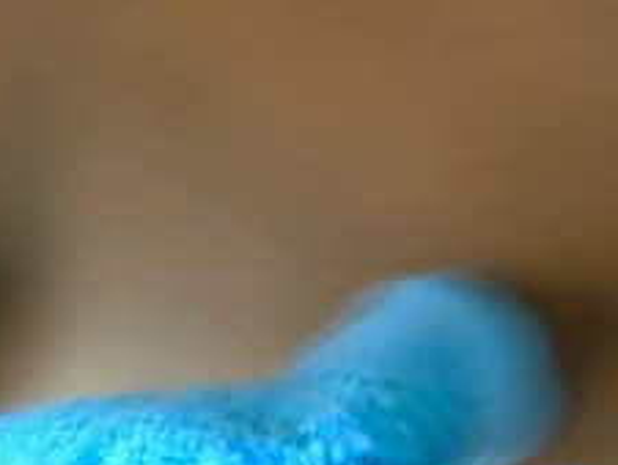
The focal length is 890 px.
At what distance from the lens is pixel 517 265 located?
0.397m

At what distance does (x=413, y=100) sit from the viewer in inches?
16.72

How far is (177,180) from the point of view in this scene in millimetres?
433

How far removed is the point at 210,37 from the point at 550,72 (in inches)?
6.45

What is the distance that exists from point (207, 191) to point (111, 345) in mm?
86

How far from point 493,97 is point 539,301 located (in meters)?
0.097

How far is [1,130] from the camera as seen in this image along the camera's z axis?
45.4 centimetres

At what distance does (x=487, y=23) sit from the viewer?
429 mm

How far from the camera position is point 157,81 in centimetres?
44.8

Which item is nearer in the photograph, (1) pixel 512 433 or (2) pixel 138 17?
(1) pixel 512 433

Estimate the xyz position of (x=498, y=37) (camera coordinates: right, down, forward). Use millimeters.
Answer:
(88, -90, 426)

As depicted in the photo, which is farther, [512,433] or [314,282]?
[314,282]

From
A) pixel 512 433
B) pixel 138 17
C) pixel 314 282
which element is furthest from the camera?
pixel 138 17

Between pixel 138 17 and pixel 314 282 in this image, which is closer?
pixel 314 282

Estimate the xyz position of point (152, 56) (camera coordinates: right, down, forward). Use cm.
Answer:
(-7.7, -8.5, 45.2)

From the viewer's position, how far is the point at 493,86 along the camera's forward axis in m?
0.420

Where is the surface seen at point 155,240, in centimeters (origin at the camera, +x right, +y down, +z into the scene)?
(-7.3, 0.5, 42.7)

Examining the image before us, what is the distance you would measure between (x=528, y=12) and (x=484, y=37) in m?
0.023

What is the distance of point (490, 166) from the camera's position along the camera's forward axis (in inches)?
16.17

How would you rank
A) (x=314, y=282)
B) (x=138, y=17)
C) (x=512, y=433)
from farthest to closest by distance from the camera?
(x=138, y=17) > (x=314, y=282) > (x=512, y=433)

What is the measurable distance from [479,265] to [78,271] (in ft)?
0.620

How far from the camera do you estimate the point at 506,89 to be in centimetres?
41.9

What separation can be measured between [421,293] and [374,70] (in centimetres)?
11.2
